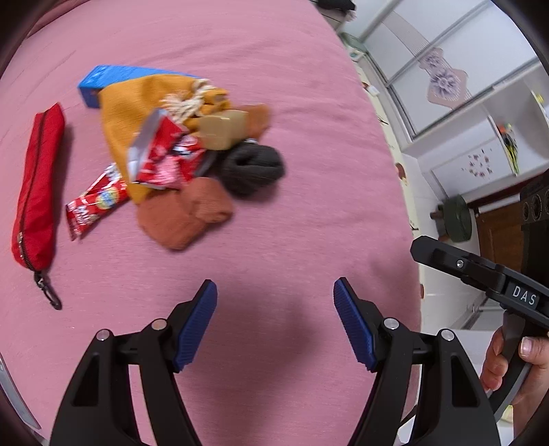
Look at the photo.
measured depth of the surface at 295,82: 27.9 centimetres
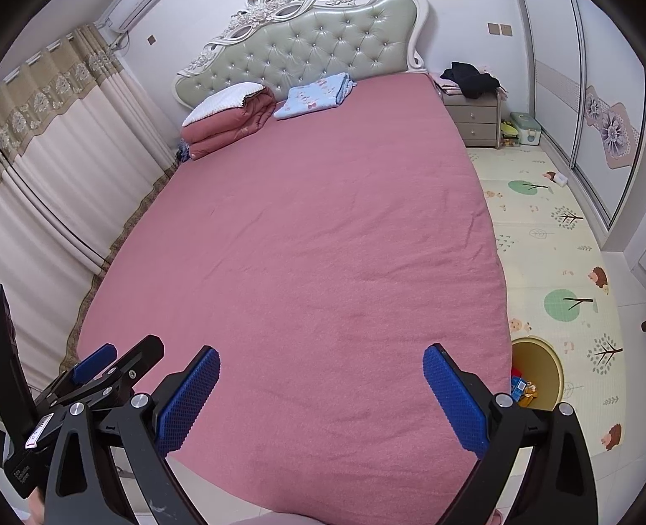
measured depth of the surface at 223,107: 135.1 centimetres
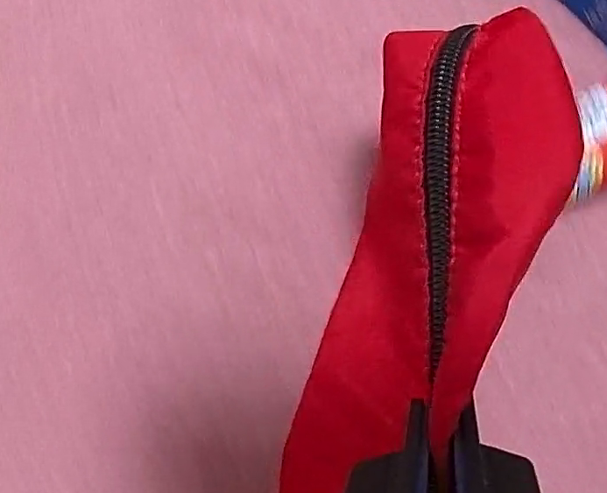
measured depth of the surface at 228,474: 17.6 centimetres
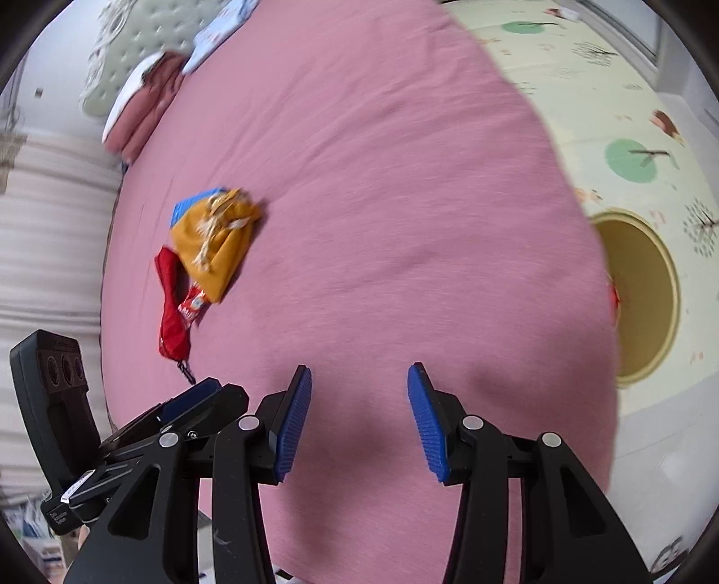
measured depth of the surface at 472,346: 18.4 centimetres
